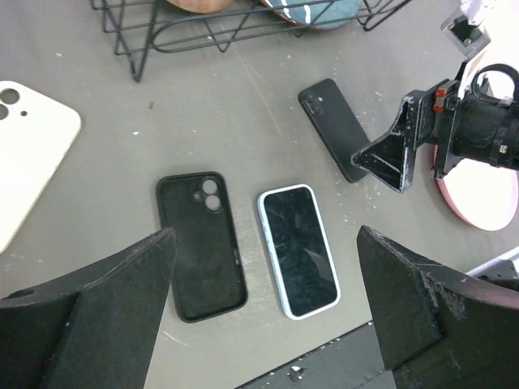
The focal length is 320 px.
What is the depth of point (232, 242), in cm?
35.3
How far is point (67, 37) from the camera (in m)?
0.326
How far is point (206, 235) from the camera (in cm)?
34.3
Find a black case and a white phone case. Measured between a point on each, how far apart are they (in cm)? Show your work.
Black case: pixel (208, 283), depth ≈ 33.3 cm
White phone case: pixel (284, 297), depth ≈ 35.7 cm
Offset in the image plane ≈ 8.5 cm
Depth offset = 35.7 - 33.3 = 2.4 cm
Total distance = √(offset in the image plane² + depth offset²) = √(8.5² + 2.4²) = 8.8 cm
